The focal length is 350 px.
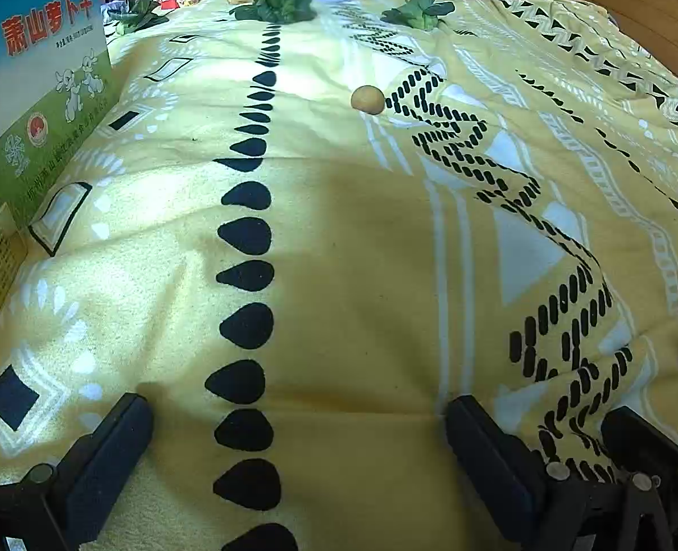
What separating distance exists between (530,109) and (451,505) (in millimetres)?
327

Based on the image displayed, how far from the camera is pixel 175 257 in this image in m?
0.112

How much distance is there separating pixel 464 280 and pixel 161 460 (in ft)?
0.369

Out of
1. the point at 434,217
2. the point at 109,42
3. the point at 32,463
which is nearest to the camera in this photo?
the point at 32,463

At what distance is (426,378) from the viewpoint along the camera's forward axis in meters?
0.103

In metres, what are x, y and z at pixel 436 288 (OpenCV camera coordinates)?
(0.034, 0.004, 0.120)

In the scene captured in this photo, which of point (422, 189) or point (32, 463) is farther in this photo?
point (422, 189)

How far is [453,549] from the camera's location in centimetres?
6.8

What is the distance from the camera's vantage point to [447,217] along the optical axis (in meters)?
0.124

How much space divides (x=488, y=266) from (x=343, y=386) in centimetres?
6.7

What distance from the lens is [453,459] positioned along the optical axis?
86 mm

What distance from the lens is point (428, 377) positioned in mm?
104

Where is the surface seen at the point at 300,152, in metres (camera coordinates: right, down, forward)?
(-0.019, -0.062, 0.170)

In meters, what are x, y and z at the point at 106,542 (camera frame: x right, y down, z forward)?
(-0.059, 0.069, 0.055)

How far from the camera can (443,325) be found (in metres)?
0.115

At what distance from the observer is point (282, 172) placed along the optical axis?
12.7 centimetres

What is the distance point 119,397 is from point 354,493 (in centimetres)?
7.3

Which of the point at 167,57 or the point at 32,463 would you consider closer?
the point at 32,463

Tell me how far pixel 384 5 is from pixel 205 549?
2.941ft

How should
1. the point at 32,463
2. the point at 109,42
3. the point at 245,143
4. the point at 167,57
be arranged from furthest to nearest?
the point at 109,42 → the point at 167,57 → the point at 245,143 → the point at 32,463

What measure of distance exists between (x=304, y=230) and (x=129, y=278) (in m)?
0.065

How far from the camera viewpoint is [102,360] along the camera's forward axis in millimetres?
89

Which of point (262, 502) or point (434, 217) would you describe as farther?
point (434, 217)
